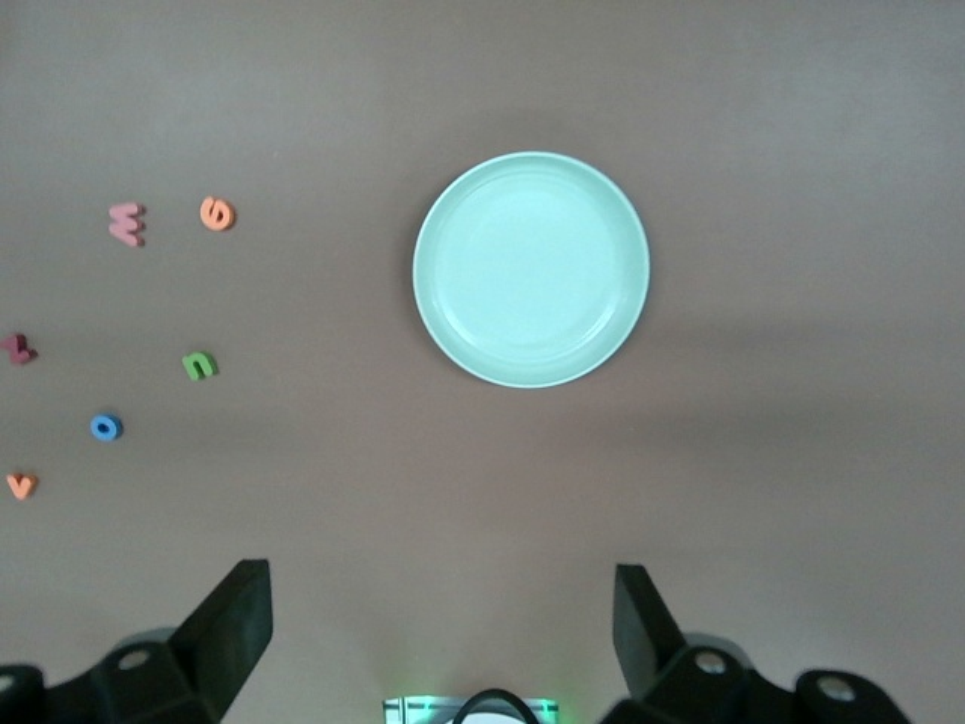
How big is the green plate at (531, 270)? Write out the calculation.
Physical size ≈ 19.9 cm
Opposite edges: (412, 270), (649, 270)
Size in the image = 649 - 412 = 237 px
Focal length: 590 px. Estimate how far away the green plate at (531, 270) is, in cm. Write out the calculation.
Depth = focal length * physical size / size in the image = 590 * 19.9 / 237 = 49.5 cm
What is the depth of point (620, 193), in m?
0.47
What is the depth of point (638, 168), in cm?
49.0
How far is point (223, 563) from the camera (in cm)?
60.4
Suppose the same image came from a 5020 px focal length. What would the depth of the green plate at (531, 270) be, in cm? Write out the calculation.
Depth = focal length * physical size / size in the image = 5020 * 19.9 / 237 = 421.5 cm
